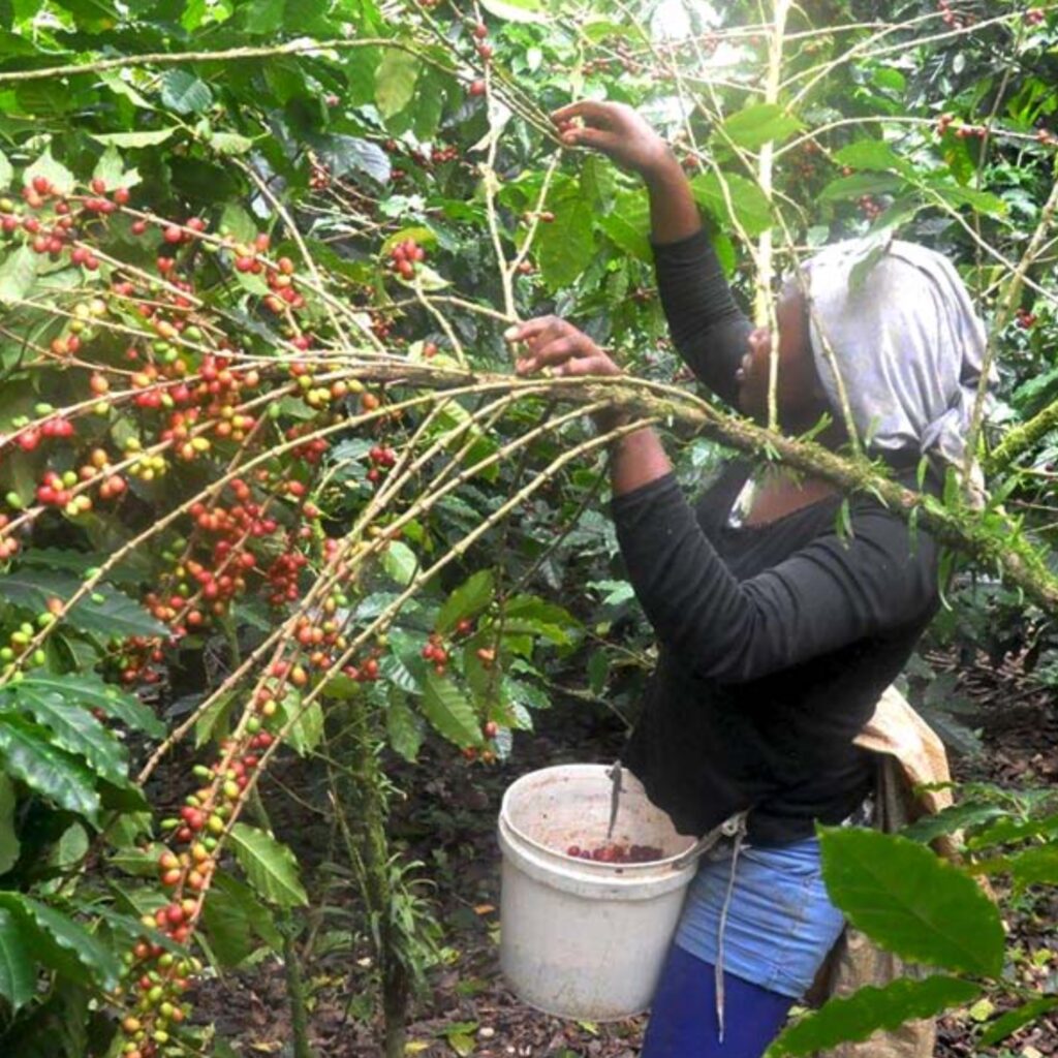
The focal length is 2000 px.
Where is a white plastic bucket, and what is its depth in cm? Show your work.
Location: (586, 901)
Edges: (576, 764), (595, 1020)
Size in the image = √((595 − 576)² + (1020 − 764)²) = 257 px
True size ≈ 31.3 cm
Distance from the camera = focal length × true size / size in the image = 2000 × 31.3 / 257 = 243.6 cm
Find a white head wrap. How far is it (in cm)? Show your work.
Location: (898, 345)
Edges: (853, 241), (946, 461)
Size in the image = √((946 − 853)² + (461 − 241)²) = 239 px
True size ≈ 26.4 cm
Distance from the camera = focal length × true size / size in the image = 2000 × 26.4 / 239 = 220.9 cm
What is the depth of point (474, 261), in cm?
339.0
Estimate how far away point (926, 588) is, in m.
2.223
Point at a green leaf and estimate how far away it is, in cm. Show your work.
Location: (911, 899)
Edges: (820, 840), (1002, 959)
Size in the image = √((1002 − 820)² + (959 − 840)²) = 217 px
True size ≈ 14.0 cm
Distance from the camera = focal length × true size / size in the image = 2000 × 14.0 / 217 = 129.0 cm
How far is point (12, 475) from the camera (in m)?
1.950
